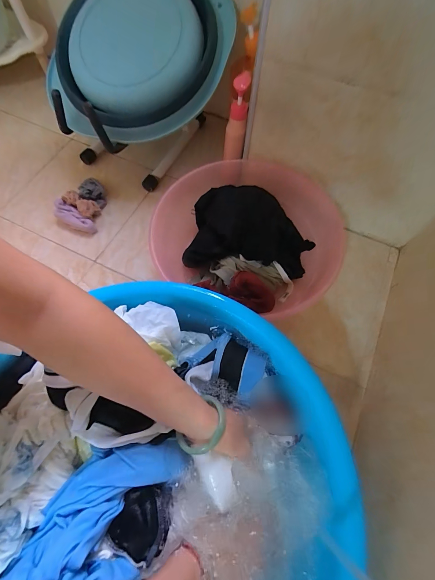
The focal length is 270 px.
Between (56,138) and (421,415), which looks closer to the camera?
(421,415)

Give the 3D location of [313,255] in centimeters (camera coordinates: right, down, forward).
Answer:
(20.0, -7.2, 55.7)

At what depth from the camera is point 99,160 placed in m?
0.725

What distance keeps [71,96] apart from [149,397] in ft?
2.042

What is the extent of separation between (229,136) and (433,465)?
63.4 centimetres

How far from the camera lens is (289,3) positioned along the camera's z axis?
0.371 meters

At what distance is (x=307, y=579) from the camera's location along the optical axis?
293mm

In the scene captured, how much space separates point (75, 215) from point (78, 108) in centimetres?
21.7

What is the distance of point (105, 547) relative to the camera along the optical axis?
0.962 feet

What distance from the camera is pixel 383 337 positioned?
0.529 meters

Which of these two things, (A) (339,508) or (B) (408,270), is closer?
(A) (339,508)

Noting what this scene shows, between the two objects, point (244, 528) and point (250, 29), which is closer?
point (244, 528)

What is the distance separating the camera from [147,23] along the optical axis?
0.581 m

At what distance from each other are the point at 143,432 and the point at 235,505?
0.136 m

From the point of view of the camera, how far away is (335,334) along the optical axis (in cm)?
54.9

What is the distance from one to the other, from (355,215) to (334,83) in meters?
0.288

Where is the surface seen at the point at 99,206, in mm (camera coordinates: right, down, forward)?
(-286, -204, 653)

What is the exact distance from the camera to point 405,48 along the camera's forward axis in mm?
355

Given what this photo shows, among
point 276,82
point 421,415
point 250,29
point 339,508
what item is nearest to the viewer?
point 339,508

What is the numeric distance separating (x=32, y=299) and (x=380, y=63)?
52.1 cm

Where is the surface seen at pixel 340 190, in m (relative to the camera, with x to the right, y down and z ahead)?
(0.267, -0.217, 0.586)

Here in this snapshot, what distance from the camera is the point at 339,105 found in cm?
44.7

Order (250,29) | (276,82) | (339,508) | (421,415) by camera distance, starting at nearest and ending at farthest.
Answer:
(339,508), (421,415), (276,82), (250,29)
